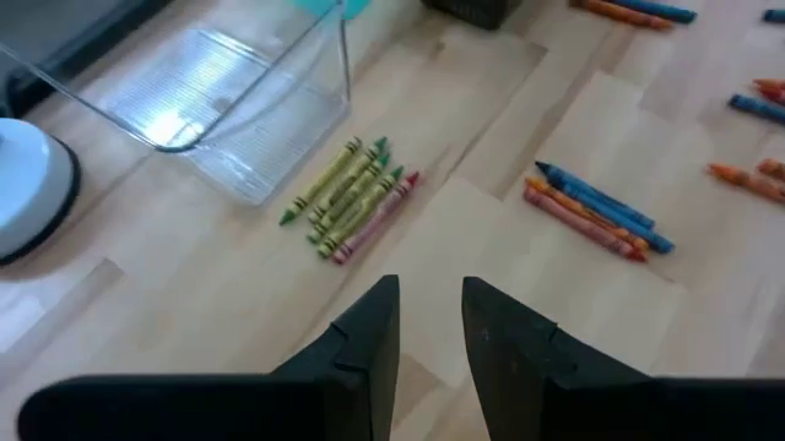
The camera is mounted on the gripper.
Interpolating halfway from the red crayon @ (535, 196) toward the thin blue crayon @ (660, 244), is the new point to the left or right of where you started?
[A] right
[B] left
A
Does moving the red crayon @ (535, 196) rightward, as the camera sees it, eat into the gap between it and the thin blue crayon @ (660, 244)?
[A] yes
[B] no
A
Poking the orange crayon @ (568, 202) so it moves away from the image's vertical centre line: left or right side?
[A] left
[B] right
A
